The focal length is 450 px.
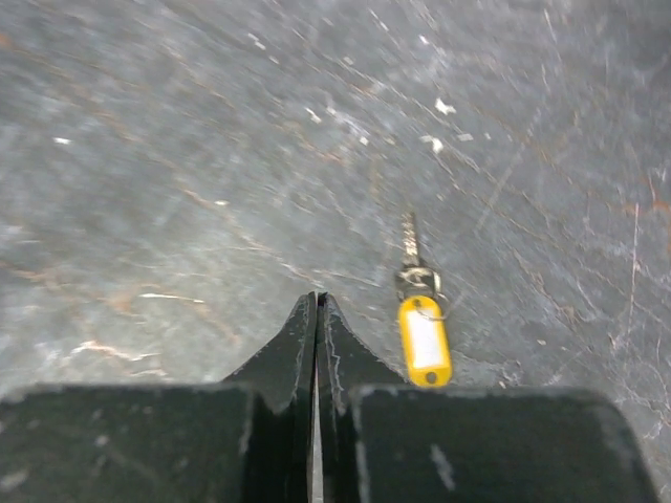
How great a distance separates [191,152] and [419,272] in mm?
148

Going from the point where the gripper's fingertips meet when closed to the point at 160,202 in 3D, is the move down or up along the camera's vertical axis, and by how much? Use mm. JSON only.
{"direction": "up", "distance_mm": 45}

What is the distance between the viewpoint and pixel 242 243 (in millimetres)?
251

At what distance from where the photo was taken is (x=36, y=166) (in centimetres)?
25.9

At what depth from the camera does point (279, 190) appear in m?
0.257

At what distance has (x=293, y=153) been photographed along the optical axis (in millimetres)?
262

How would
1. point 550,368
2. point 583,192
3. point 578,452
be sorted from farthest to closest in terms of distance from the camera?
1. point 583,192
2. point 550,368
3. point 578,452

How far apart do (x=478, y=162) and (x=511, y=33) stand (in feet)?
0.291

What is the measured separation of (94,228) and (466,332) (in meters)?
0.213

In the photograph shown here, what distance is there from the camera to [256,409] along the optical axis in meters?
0.037

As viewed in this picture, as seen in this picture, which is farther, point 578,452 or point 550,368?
point 550,368

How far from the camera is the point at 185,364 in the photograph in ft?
0.777

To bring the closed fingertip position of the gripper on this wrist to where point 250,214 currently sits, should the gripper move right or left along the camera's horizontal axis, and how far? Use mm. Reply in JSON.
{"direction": "left", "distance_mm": 42}

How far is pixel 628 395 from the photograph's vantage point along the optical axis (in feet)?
0.775

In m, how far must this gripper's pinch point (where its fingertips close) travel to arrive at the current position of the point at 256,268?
0.106

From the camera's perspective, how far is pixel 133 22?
279 mm

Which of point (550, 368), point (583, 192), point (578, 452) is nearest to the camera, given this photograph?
point (578, 452)

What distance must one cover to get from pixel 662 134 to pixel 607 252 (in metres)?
0.080

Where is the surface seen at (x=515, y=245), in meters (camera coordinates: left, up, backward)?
(-0.099, 0.003, -0.252)

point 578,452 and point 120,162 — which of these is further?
point 120,162

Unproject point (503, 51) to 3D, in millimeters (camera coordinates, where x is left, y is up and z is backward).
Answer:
(-102, 121, -277)

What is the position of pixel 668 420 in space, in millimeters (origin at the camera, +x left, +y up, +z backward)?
(-169, -86, -234)

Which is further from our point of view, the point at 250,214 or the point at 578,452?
the point at 250,214

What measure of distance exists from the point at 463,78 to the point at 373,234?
11.1 centimetres

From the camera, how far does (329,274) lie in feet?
0.812

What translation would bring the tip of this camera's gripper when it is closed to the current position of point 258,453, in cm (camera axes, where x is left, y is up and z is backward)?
(0.0, 0.0, 11.1)

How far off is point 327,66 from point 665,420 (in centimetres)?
26.6
